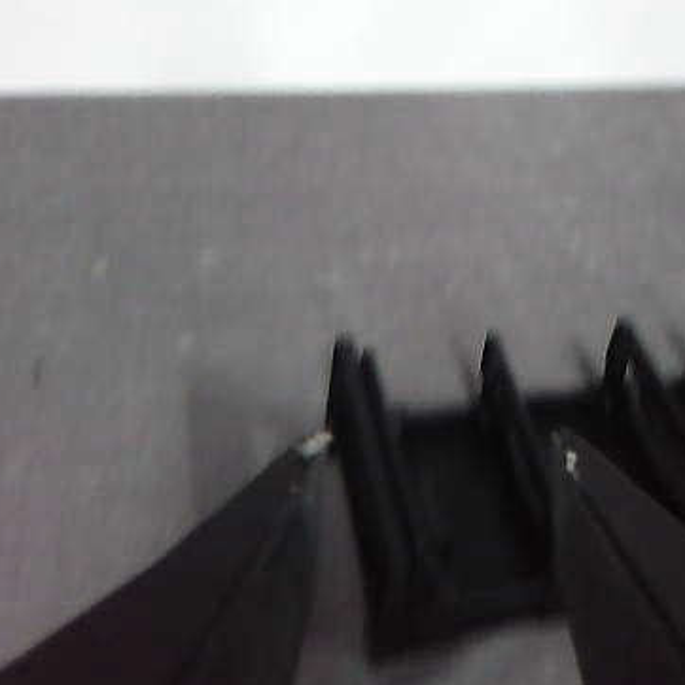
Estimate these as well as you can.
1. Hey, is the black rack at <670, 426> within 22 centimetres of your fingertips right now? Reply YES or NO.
NO
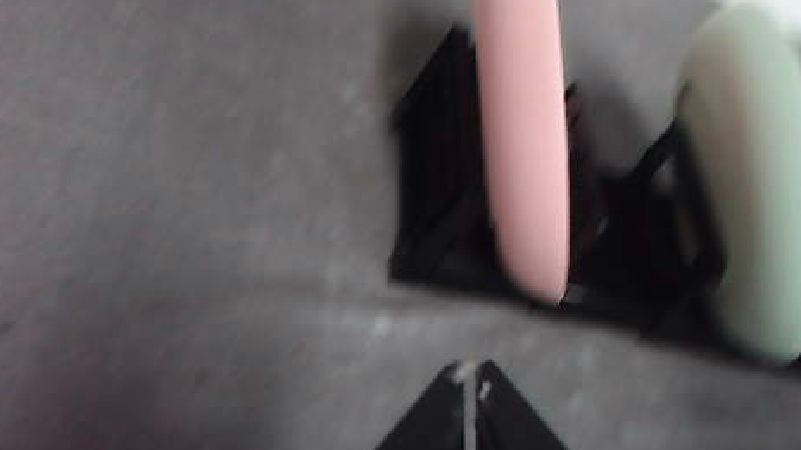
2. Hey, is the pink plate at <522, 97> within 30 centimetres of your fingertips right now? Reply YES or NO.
YES
